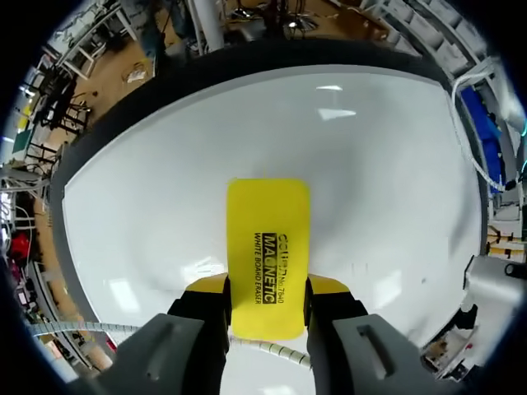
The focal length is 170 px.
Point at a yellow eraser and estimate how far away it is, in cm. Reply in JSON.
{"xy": [268, 210], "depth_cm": 9.2}
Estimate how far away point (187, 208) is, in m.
0.157
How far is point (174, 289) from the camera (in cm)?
15.4
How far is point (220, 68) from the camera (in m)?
0.162
